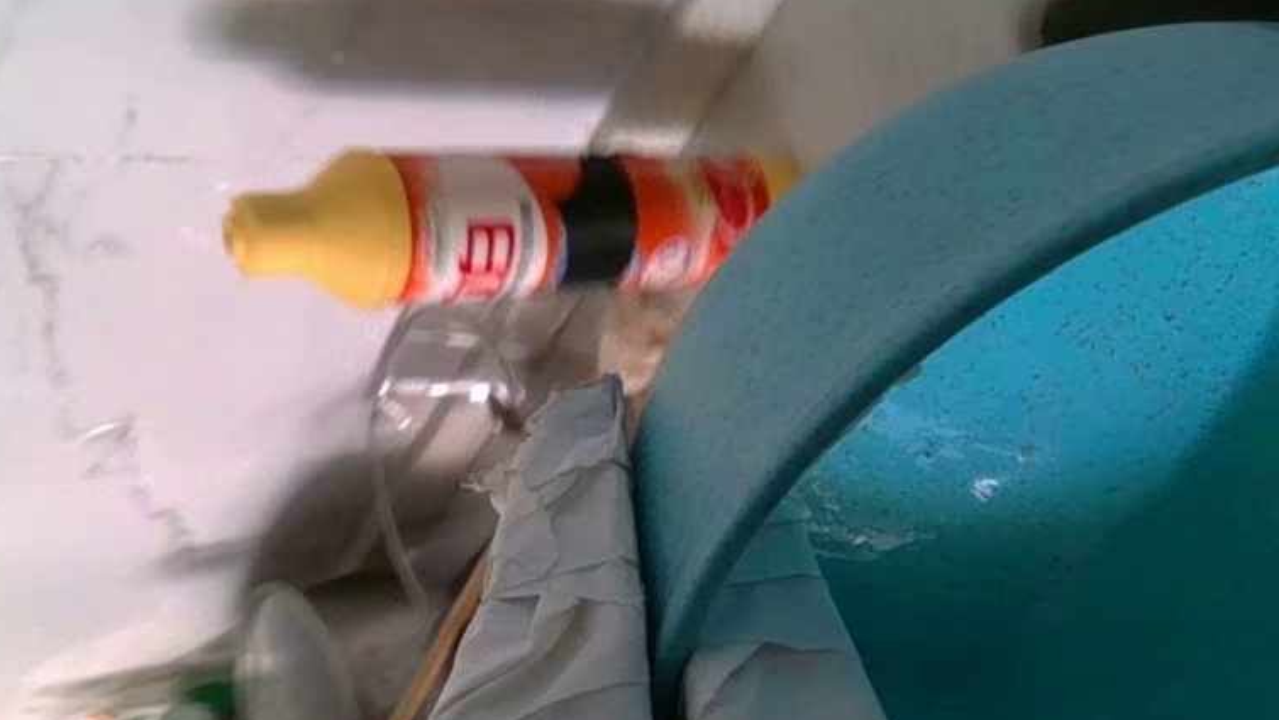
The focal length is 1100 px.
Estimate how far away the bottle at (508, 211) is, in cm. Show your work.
Physical size: about 4.8 cm
Edges: (507, 295), (509, 156)
Apparent size = sqrt((509 - 507)^2 + (295 - 156)^2) = 139 px
Distance = focal length * physical size / apparent size = 1100 * 4.8 / 139 = 38.0 cm
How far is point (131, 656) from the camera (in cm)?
86.1
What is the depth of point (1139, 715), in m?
0.183
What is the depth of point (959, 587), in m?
0.188
